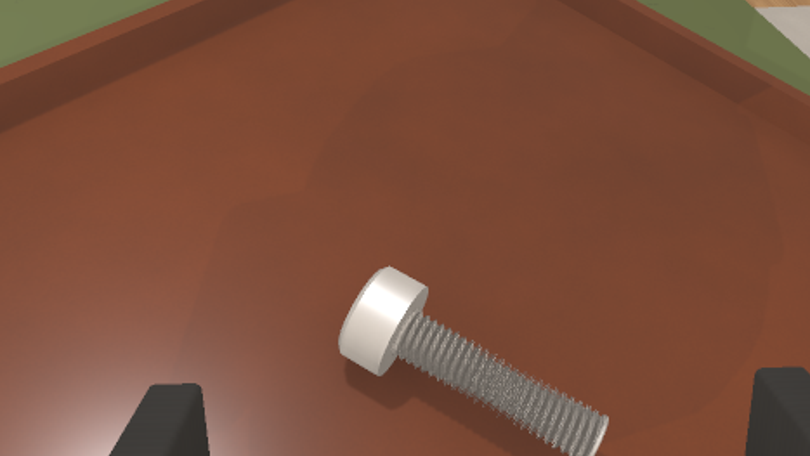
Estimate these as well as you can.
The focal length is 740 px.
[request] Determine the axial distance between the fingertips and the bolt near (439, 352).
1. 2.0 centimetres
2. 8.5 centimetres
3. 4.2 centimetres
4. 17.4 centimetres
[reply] 1. 2.0 centimetres
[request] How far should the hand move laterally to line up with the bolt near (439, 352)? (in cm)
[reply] Left: 0.7 centimetres.
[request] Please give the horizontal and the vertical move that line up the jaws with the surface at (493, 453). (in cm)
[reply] Right: 0.4 centimetres; down: 2.0 centimetres.
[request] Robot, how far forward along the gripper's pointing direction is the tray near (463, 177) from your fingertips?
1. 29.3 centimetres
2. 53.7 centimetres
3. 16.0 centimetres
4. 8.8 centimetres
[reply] 4. 8.8 centimetres
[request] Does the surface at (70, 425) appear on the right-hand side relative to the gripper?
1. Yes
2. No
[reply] 2. No
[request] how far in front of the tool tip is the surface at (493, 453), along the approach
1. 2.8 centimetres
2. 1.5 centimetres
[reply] 2. 1.5 centimetres
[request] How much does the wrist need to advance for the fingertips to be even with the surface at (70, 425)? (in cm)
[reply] 1.0 centimetres.
